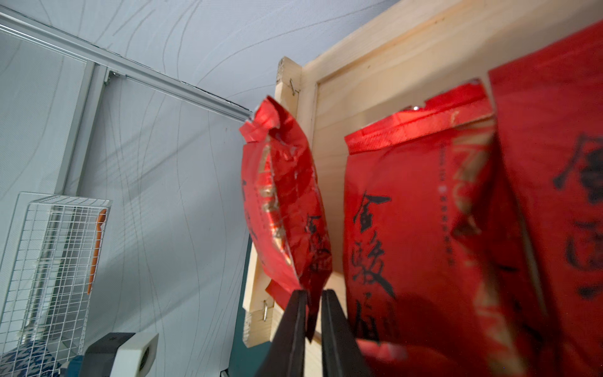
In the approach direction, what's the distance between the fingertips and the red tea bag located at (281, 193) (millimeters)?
9 millimeters
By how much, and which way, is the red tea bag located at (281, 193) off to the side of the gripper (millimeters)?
11 millimeters left
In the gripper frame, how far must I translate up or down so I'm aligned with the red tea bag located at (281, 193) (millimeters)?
48 millimeters up
